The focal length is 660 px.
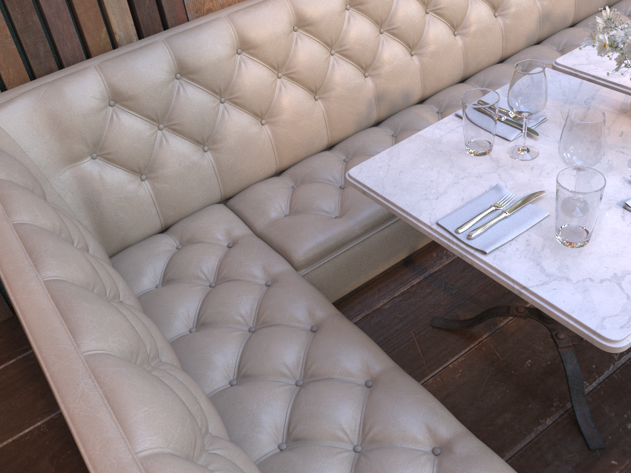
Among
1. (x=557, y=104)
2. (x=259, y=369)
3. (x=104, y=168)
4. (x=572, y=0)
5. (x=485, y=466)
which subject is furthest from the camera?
(x=572, y=0)

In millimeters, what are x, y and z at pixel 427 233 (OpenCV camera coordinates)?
(257, -7, 1528)

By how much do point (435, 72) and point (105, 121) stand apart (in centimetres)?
135

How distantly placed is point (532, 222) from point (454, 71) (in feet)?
4.65

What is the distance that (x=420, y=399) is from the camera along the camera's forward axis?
160cm

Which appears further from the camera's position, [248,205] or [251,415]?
[248,205]

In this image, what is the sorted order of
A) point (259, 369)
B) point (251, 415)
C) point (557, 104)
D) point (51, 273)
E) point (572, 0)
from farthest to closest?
point (572, 0) > point (557, 104) > point (259, 369) > point (251, 415) > point (51, 273)

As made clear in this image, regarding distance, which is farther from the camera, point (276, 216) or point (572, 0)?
point (572, 0)

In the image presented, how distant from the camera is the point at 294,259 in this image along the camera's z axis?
2062 millimetres

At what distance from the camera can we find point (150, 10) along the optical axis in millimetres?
2174

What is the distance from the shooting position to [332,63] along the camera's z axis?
7.97ft

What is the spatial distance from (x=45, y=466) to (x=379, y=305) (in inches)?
45.2

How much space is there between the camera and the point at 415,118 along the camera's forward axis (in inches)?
101

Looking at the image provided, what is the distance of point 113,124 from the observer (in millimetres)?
2048

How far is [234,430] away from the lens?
5.28 ft

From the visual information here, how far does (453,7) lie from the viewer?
263 centimetres

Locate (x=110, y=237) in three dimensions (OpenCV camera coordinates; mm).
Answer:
(-671, 4, 2135)

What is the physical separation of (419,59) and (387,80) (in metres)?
0.20

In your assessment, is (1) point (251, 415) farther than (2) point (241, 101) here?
No

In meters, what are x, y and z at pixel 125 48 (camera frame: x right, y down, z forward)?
(-0.62, -0.61, 2.08)

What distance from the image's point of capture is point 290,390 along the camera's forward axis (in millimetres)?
1690

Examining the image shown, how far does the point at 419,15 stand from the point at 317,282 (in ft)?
3.85

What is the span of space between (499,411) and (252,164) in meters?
1.13
